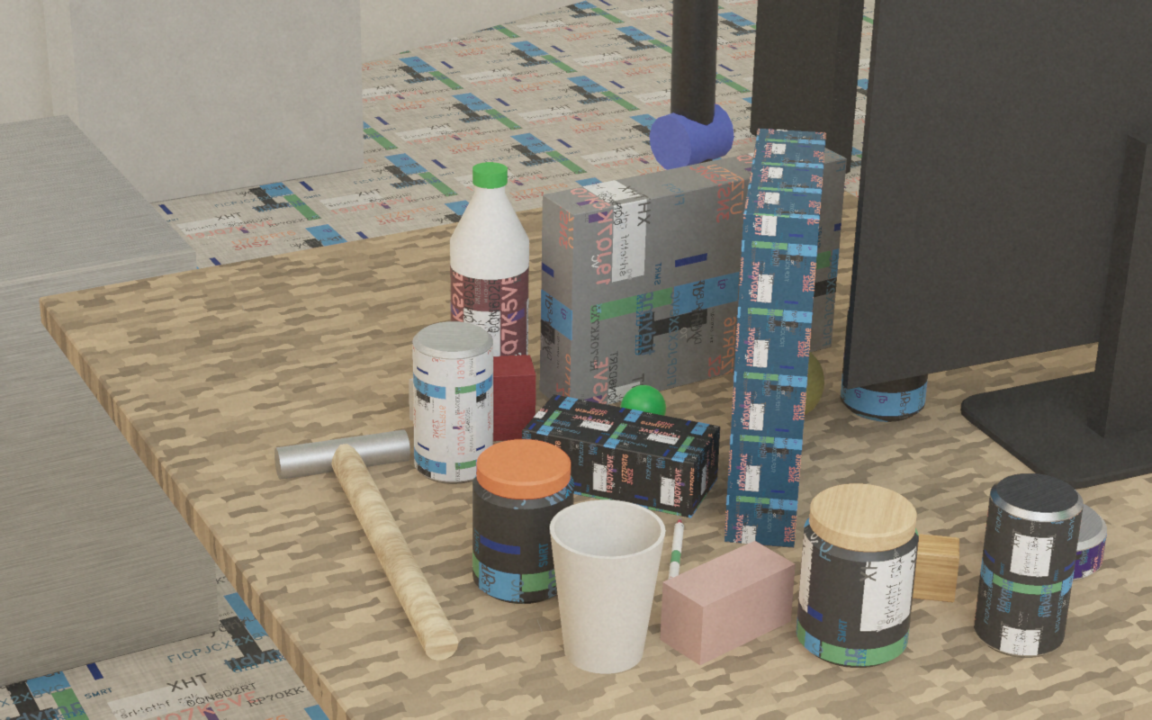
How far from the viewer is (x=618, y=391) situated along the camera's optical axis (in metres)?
1.907

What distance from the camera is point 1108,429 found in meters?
1.845

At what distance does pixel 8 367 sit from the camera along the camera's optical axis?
2619mm

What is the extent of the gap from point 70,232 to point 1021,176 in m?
1.411

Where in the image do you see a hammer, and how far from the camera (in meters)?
(377, 522), 1.664 meters

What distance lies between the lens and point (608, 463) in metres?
1.734

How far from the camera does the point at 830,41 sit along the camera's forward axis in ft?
14.538

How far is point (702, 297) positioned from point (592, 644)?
0.488 meters

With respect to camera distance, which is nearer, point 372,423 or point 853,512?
point 853,512

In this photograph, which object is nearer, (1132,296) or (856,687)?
(856,687)

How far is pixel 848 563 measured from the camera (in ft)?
4.912

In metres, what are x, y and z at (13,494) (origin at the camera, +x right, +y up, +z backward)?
(-0.710, -0.170, -2.691)

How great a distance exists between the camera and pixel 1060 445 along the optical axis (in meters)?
1.834

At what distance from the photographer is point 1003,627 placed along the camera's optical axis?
154.6 cm

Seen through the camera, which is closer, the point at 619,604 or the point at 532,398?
the point at 619,604

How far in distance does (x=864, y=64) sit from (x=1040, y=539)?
3.861m

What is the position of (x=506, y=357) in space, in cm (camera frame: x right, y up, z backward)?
(-6.0, 0.2, -184.6)

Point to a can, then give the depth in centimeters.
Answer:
[452,400], 173.2 centimeters

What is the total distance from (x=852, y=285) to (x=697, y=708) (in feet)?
1.300
